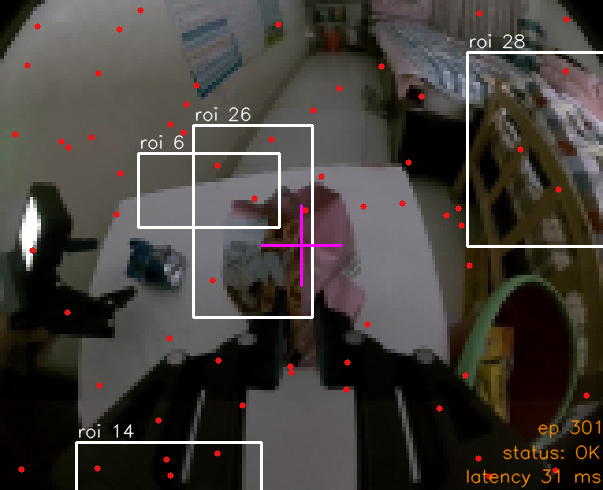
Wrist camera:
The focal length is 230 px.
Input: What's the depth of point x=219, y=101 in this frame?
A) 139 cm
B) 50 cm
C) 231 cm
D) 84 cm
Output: D)
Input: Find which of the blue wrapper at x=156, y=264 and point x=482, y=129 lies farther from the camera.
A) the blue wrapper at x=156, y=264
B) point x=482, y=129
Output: B)
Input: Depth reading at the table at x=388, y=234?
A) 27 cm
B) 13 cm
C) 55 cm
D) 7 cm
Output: A)
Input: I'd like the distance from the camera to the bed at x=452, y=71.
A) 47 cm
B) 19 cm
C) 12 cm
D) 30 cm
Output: A)
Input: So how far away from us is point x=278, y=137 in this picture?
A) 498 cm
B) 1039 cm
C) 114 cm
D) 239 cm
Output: C)
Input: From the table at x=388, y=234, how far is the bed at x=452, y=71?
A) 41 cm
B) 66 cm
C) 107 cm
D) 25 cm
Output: B)
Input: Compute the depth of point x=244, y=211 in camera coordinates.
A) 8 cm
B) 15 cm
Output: B)
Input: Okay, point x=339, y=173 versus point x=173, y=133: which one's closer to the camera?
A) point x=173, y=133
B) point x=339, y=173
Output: B)
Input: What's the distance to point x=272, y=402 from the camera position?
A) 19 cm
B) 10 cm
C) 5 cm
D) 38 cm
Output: A)
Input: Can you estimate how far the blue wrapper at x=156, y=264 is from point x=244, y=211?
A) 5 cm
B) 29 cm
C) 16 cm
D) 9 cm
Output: C)
